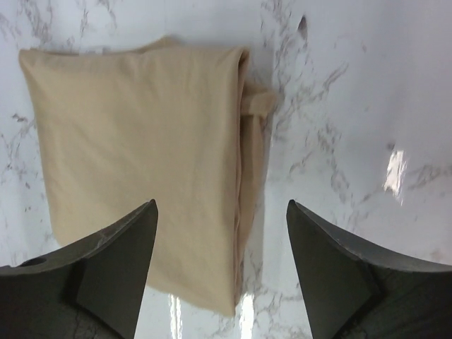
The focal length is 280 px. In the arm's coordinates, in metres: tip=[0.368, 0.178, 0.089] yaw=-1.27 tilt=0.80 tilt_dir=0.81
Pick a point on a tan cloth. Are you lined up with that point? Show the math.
Tan cloth: pixel (138, 125)
Where the gripper would land if lowered vertically: (262, 181)
Offset right in the picture ≈ -0.107 m
Offset up in the picture ≈ 0.041 m
Picture right, in the arm's axes = (cos(yaw), sin(yaw)) = (cos(-1.27), sin(-1.27)) = (0.296, -0.955)
Picture up, in the arm's axes = (-sin(yaw), cos(yaw)) = (0.955, 0.296)
Move = offset right · picture right + offset up · picture up = -0.107 · (0.296, -0.955) + 0.041 · (0.955, 0.296) = (0.007, 0.114) m
New position = tip + move = (0.368, 0.178) + (0.007, 0.114) = (0.375, 0.292) m
Distance to move = √(0.007² + 0.114²) = 0.114 m
Lined up (within 0.02 m)? 0.114 ≥ 0.02, so no
